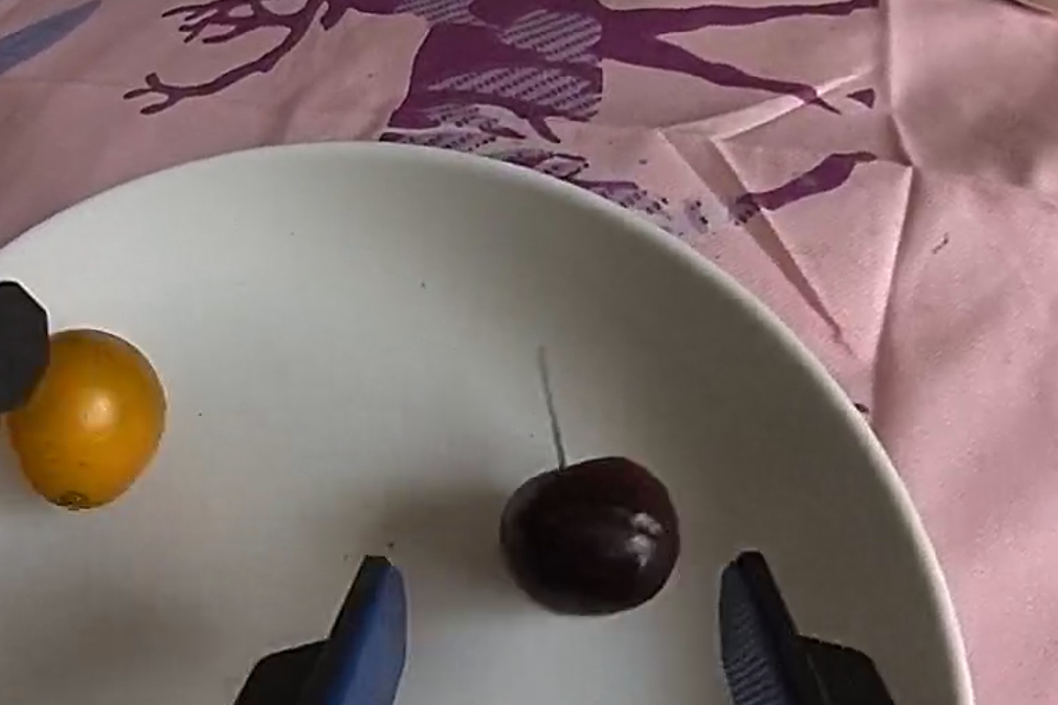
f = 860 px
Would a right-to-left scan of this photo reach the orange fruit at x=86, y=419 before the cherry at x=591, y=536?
No.
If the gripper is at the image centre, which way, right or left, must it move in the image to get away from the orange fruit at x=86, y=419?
Right.
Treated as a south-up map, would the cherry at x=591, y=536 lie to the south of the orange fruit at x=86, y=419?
No.
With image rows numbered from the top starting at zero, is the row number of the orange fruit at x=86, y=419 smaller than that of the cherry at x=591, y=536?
Yes.
